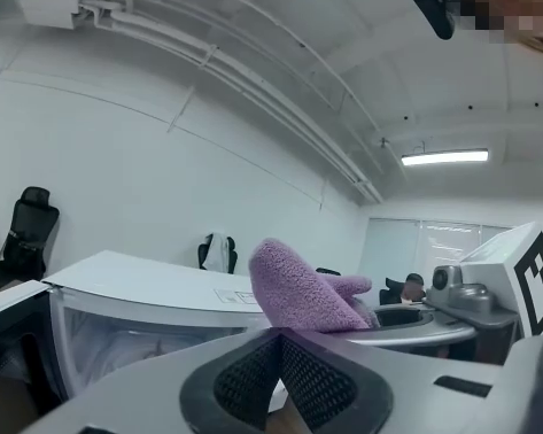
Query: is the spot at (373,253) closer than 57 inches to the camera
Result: No.
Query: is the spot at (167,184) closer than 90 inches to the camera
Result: Yes.
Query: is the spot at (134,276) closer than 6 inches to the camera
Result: No.
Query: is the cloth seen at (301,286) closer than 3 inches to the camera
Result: No.
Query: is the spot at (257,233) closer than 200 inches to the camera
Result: Yes.
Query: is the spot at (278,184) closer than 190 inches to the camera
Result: Yes.
